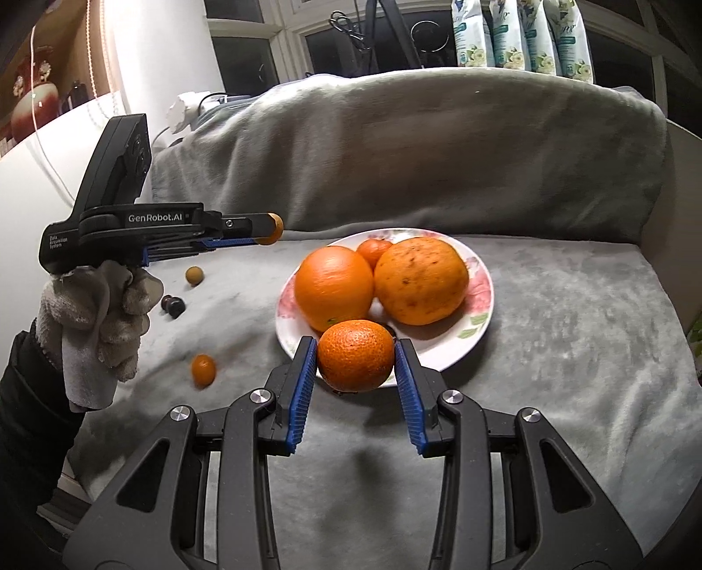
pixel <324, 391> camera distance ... 18.3 cm
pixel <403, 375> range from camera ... 9.8 cm
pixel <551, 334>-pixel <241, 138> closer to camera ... Pixel <551, 334>
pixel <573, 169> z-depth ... 20.3 cm
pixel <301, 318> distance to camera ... 22.3 cm
